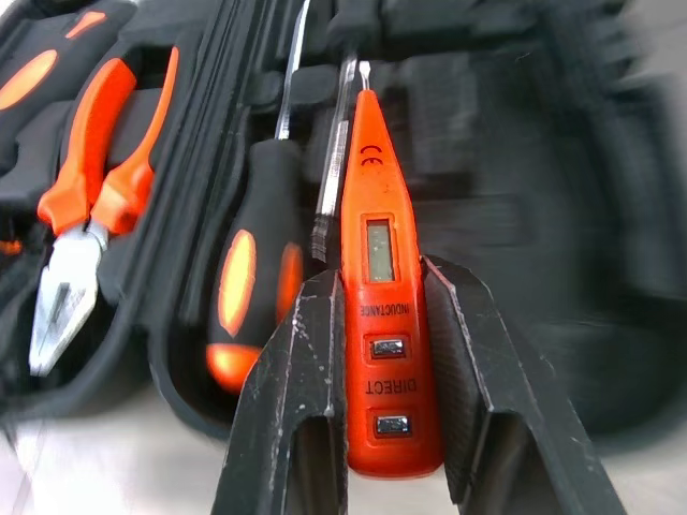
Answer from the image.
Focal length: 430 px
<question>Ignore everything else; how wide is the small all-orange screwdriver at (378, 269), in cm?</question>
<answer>1.7 centimeters</answer>
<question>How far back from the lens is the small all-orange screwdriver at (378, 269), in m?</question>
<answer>Roughly 0.090 meters from the viewpoint.</answer>
